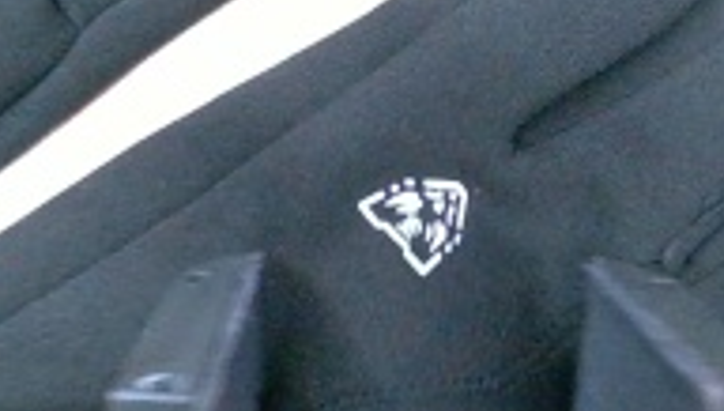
### Along the viewing direction, how far away is pixel column 20, row 299?
9.0 cm.

### Pixel column 20, row 299 to pixel column 537, row 386, how far?
5.8 cm.

### In this picture, how far from the camera is the small white logo at column 416, row 228?
9.4 cm.

### Tell me how far into the scene pixel column 537, row 386 sits, measured from the camera.
8.8 cm.

### checking depth order, pixel column 680, row 382 or pixel column 514, row 386 nearer the camera?
Pixel column 680, row 382.

